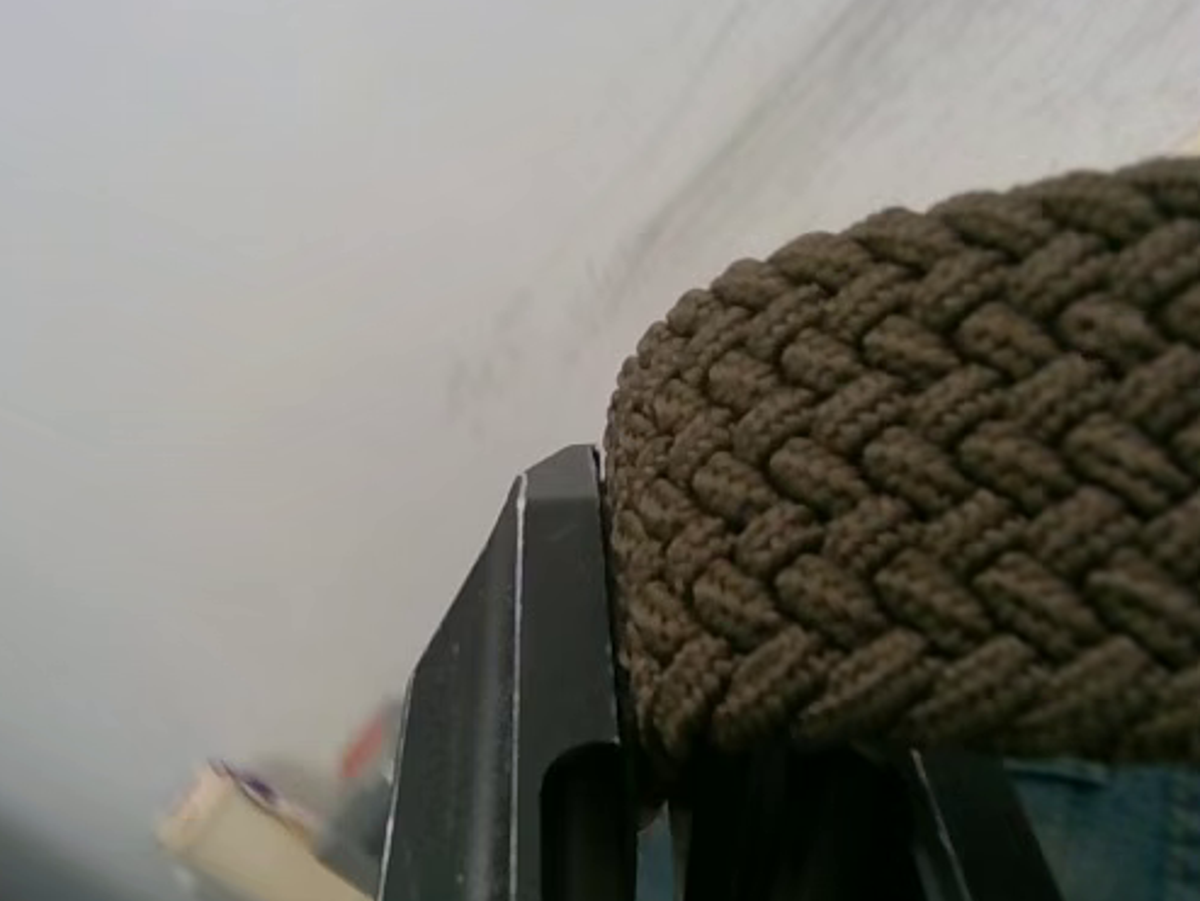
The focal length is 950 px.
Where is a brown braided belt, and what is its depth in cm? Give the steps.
Pixel: (982, 469)
Opposite edges: (978, 195), (978, 746)
Apparent size = 746 - 195 = 551 px
Actual size ≈ 3.5 cm
Depth = focal length · actual size / apparent size = 950 · 3.5 / 551 = 6.0 cm
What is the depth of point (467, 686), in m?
0.07
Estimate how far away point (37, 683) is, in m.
0.89
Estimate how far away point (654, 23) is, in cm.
60.0
